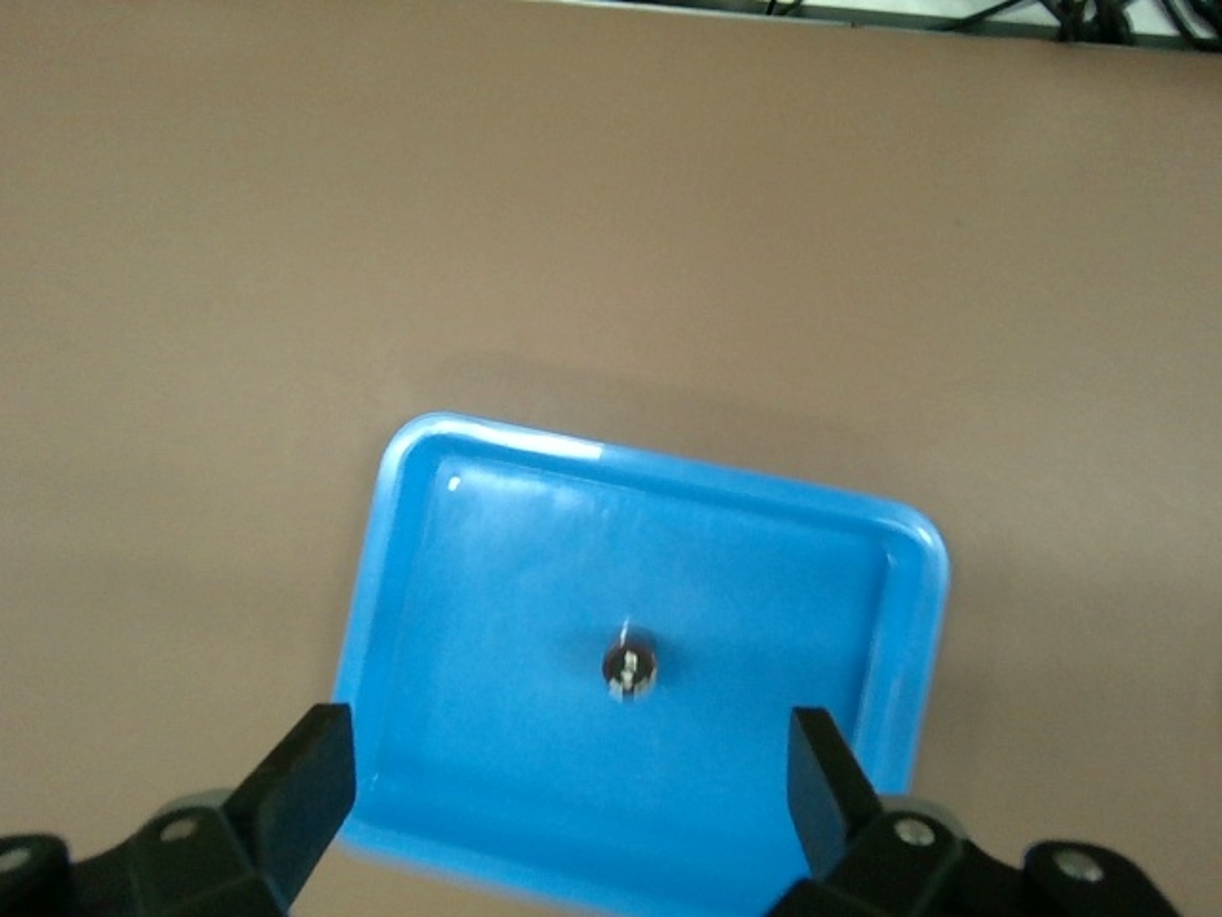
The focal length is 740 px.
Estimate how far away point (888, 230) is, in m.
0.454
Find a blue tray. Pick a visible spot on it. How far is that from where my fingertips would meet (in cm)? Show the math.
Where the fingertips would meet: pixel (570, 746), depth: about 16.4 cm
Blue tray: pixel (783, 593), depth: about 45.0 cm
Forward = object depth - fingertip depth = 45.0 - 16.4 = 28.6 cm
Right of the fingertips: about 11.2 cm
Down from the fingertips: about 1.5 cm
Straight-line distance = sqrt(forward^2 + right^2 + down^2) = sqrt(28.6^2 + 11.2^2 + 1.5^2) = 30.8 cm
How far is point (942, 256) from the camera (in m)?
0.451
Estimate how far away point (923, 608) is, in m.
0.417
